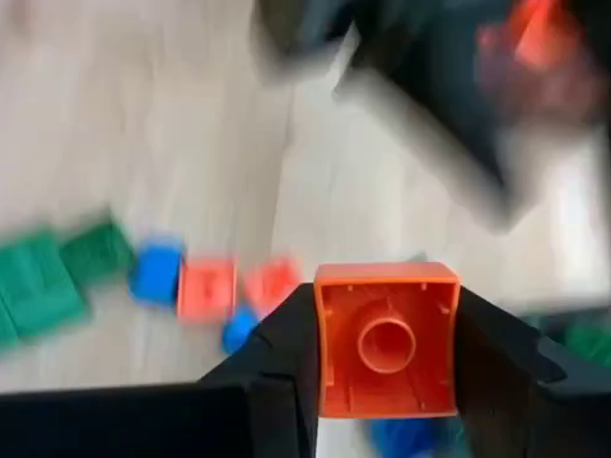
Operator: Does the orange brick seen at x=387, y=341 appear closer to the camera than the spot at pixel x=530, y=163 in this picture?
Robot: yes
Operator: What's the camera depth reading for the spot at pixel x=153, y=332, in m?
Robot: 0.257 m
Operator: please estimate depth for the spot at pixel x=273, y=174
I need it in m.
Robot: 0.302 m
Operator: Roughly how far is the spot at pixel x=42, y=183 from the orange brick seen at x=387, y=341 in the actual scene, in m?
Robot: 0.257 m
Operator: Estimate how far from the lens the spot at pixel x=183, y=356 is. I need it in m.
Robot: 0.257 m
